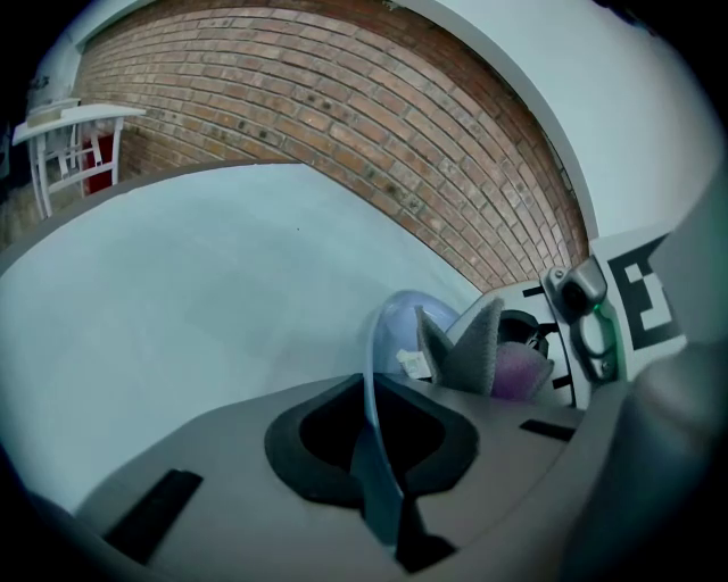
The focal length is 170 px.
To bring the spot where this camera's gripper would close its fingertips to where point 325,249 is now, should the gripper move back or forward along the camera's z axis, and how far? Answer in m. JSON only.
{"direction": "forward", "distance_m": 0.104}

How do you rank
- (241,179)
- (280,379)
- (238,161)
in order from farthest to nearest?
(238,161), (241,179), (280,379)

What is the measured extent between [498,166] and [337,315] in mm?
756

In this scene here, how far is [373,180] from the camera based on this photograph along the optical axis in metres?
0.53

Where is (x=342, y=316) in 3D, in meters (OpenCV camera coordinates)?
(-0.019, 0.025, 0.156)

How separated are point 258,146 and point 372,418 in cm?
79.0

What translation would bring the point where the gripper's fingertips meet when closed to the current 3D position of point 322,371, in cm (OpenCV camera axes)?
(-3.7, 0.4, 0.3)

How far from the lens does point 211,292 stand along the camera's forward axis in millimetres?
95

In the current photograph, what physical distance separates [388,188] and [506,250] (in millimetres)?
598

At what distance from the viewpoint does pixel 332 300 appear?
16.2 centimetres

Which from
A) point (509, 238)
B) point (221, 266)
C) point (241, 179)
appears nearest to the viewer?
point (221, 266)

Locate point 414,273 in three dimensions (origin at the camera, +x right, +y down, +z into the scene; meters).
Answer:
(0.105, -0.034, 0.349)

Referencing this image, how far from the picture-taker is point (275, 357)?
0.10 metres

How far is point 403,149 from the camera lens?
46.1 centimetres

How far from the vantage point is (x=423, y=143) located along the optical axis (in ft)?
1.45

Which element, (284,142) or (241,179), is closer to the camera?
(241,179)

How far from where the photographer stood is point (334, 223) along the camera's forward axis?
28.8cm

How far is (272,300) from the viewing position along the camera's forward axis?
0.12 m

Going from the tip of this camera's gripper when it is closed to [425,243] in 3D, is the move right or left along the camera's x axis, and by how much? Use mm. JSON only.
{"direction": "right", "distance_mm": 241}

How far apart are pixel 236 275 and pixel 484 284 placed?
3.110 ft

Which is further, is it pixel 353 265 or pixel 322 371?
pixel 353 265

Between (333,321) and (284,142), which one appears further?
(284,142)

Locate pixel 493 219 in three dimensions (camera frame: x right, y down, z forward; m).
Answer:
(0.520, -0.282, 0.569)

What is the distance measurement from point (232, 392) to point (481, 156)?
798 millimetres

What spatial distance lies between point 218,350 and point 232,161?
0.36 metres

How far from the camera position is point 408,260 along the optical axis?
0.38m

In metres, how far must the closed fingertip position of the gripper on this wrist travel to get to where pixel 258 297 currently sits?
0.10
